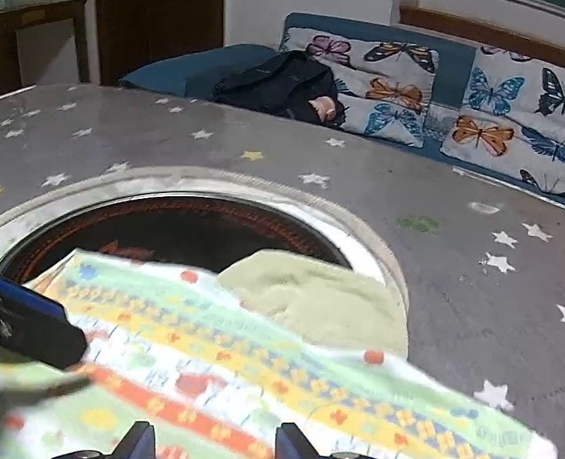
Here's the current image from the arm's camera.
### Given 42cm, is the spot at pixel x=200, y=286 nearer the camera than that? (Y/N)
Y

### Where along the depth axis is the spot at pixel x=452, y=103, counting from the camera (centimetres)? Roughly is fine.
It's 171cm away.

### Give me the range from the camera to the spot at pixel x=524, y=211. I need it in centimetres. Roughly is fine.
About 45cm from the camera.

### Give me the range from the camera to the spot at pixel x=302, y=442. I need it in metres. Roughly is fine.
The depth is 0.11m.

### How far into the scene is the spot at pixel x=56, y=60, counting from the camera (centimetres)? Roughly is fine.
About 280cm from the camera.

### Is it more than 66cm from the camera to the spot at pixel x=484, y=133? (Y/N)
Y

